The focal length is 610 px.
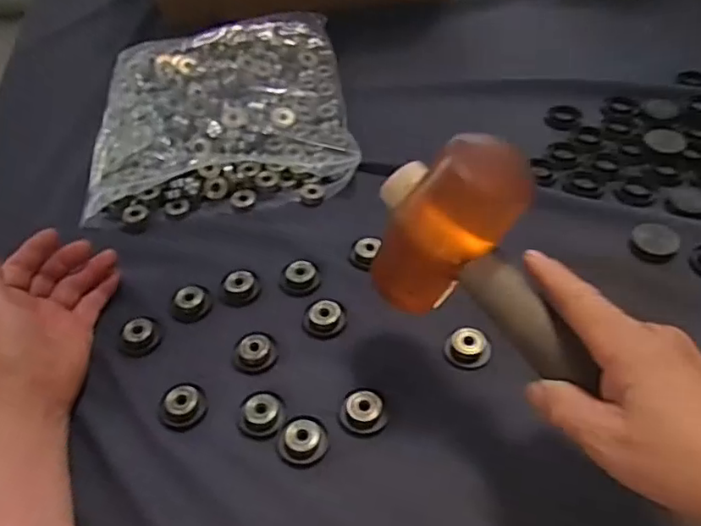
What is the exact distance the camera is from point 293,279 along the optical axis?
48.0cm

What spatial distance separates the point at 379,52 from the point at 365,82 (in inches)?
1.69

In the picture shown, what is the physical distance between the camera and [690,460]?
0.825 feet

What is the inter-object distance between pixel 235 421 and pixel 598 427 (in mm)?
229

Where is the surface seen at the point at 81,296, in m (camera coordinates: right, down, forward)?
(-0.212, 0.027, 0.469)

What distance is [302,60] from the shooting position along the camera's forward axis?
692 millimetres

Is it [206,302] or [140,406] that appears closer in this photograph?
[140,406]

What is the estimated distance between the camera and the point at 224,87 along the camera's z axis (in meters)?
0.64

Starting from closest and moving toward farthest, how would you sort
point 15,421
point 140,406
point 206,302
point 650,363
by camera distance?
point 650,363 → point 15,421 → point 140,406 → point 206,302

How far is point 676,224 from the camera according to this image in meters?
0.49

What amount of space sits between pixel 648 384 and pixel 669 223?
27.3 centimetres

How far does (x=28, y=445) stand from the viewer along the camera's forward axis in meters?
0.36

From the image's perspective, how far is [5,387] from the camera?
1.188ft

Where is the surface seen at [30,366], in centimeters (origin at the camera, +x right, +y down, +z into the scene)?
(-20.3, 6.5, 37.4)

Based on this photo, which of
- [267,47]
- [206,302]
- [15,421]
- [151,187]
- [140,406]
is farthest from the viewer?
[267,47]

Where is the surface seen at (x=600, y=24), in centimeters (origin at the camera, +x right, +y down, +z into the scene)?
(31.2, -29.8, 79.0)

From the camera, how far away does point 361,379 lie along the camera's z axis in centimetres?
42.2

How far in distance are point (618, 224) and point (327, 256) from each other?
232mm

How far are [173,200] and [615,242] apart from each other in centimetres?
38.0

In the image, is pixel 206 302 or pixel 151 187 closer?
pixel 206 302

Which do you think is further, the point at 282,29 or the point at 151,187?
the point at 282,29

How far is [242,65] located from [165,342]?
1.169ft

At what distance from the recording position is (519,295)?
12.74 inches
